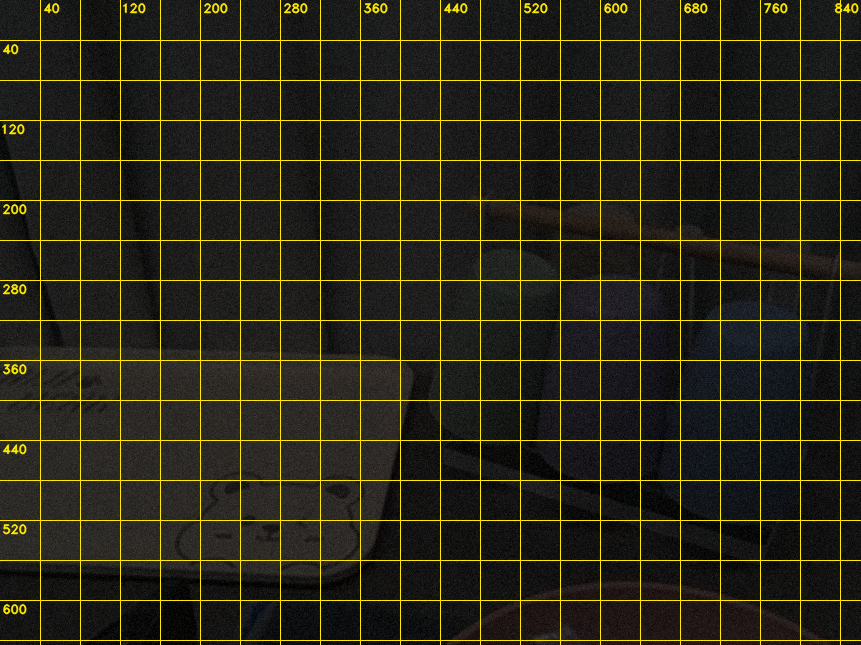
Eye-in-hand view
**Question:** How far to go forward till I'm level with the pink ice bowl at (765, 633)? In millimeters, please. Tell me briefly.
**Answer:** 185 mm forward.

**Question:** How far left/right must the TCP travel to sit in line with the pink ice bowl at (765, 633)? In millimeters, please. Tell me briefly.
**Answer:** 116 mm right.

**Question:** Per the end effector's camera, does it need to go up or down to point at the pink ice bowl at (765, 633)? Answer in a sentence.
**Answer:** Move down in the image.

